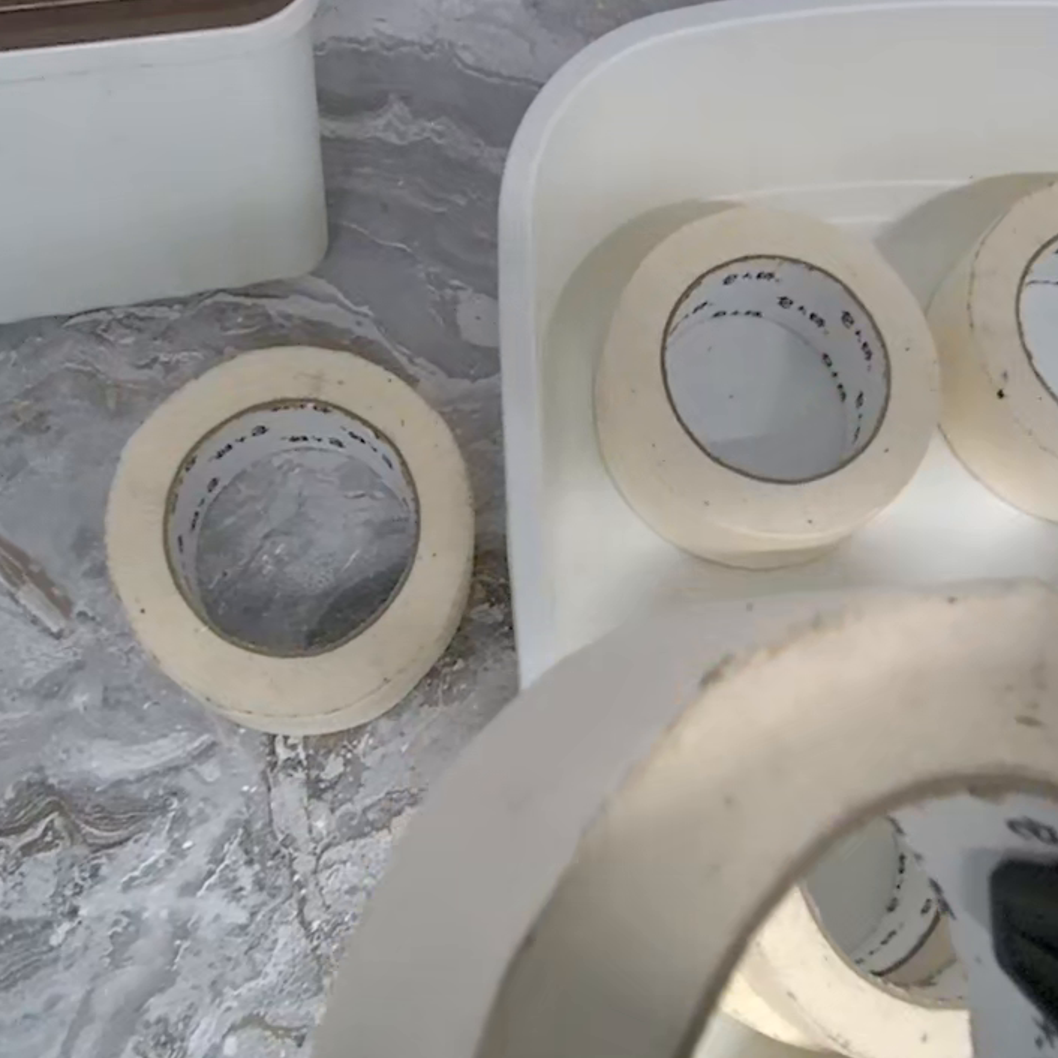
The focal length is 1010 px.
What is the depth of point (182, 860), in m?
0.324
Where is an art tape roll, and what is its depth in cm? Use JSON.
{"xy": [289, 400], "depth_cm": 33.0}
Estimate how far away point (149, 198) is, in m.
0.304
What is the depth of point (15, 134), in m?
0.267
